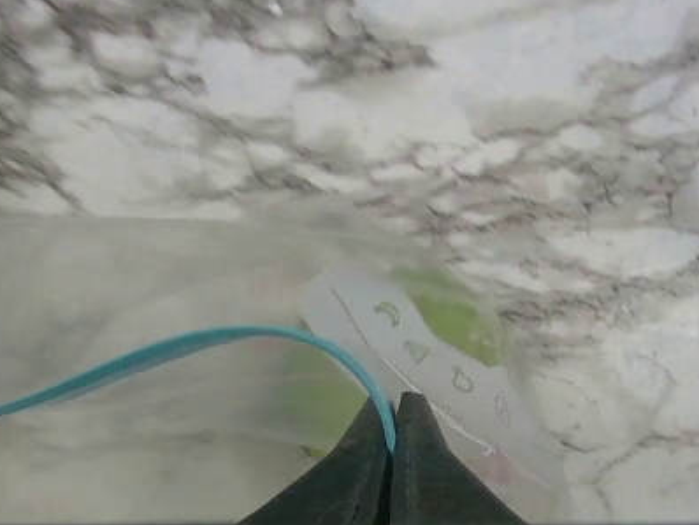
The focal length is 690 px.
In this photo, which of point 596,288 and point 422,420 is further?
point 596,288

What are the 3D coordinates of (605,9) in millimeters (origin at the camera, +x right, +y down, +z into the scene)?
(132, -131, 354)

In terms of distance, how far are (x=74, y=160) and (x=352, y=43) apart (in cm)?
15.9

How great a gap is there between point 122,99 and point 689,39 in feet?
0.976

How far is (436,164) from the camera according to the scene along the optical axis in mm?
355

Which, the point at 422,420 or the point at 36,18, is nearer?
the point at 422,420

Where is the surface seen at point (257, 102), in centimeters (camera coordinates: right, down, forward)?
(-4.7, -8.3, 37.5)

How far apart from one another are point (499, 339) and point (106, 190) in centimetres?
21.9

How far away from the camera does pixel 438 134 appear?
0.358 metres

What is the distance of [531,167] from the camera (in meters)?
0.348

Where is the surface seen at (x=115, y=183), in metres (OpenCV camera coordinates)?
(-0.121, -0.040, 0.380)

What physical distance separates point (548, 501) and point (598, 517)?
0.085 ft

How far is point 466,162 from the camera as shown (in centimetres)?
35.3

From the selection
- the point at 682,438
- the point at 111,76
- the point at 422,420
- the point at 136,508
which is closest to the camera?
the point at 422,420

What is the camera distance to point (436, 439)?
0.113 meters

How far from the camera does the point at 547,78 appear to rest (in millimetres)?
353

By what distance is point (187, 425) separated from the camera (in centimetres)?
35.5

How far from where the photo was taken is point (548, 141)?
1.143 feet

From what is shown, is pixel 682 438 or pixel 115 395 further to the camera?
pixel 115 395

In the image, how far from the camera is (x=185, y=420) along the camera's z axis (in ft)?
1.168

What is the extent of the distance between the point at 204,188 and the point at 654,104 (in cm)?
23.5

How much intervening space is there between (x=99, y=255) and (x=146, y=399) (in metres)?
0.078

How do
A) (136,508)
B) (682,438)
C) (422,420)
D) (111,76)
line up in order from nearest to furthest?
1. (422,420)
2. (682,438)
3. (136,508)
4. (111,76)
